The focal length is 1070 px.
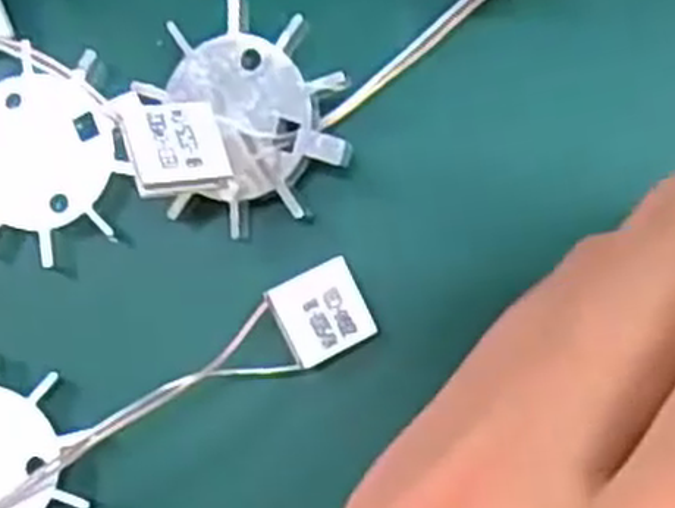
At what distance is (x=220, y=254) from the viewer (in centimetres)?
20.2

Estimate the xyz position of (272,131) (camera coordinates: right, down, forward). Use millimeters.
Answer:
(-12, -22, 192)

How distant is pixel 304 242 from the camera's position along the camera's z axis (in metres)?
0.202

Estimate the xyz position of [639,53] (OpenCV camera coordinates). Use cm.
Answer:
(5.7, -3.8, 20.5)

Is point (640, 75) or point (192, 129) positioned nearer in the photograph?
point (192, 129)

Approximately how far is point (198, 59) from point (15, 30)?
0.039m

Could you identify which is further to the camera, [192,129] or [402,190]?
[402,190]

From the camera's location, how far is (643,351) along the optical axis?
5.00 inches

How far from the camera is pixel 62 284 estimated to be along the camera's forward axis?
20.2 cm

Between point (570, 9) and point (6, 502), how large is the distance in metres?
0.136

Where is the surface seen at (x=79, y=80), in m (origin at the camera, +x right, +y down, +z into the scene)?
(-0.047, -0.032, 0.201)

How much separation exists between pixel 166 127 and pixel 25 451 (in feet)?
0.206

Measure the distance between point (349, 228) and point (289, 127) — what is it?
2.3 centimetres

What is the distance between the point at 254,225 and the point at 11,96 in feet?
0.169

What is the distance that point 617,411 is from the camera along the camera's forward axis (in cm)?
12.3

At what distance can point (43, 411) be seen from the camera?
0.192 metres

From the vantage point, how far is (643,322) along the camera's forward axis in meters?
0.130

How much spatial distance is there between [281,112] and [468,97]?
0.038 meters

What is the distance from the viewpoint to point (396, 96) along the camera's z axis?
202 mm

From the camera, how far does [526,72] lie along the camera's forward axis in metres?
0.206
